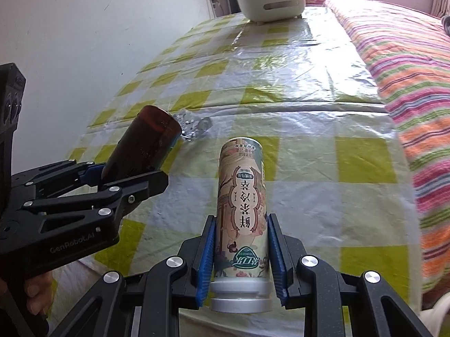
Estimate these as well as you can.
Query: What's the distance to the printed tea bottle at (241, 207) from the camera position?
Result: 10.9 centimeters
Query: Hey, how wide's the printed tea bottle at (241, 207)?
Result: 2.7 centimeters
